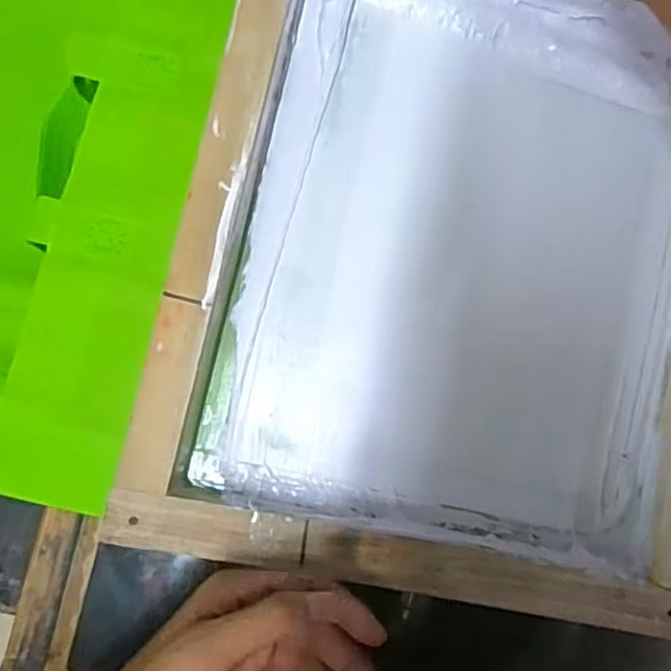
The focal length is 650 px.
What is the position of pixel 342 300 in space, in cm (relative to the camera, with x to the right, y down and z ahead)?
(0.6, -2.3, 42.7)

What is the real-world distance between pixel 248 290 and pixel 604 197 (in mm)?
247

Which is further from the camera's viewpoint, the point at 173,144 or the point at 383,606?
the point at 383,606

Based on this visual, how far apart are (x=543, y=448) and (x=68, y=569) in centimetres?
30.5

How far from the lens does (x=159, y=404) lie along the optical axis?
15.05 inches

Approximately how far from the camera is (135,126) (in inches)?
17.18

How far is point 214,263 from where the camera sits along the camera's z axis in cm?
38.7

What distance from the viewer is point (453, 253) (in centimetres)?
43.4

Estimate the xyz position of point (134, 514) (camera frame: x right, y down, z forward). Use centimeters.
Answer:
(-10.8, 9.8, 37.7)

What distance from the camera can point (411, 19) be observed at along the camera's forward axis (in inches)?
17.00

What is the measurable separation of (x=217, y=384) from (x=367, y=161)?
0.567 feet

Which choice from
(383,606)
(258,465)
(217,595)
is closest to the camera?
(217,595)

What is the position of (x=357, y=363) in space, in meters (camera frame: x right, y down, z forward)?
(0.016, 0.018, 0.424)

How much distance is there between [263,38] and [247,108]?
0.044m

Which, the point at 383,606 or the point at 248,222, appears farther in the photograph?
the point at 383,606

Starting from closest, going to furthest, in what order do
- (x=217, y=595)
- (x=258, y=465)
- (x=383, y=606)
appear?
(x=217, y=595), (x=258, y=465), (x=383, y=606)

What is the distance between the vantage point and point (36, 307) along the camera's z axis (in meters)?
0.424

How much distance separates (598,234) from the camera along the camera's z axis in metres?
0.427

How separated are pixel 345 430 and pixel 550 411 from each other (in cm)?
13.9

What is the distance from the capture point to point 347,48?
430 millimetres

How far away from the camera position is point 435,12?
1.420 ft

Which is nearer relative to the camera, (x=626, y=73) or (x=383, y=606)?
(x=626, y=73)

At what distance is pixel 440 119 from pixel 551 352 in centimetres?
17.4
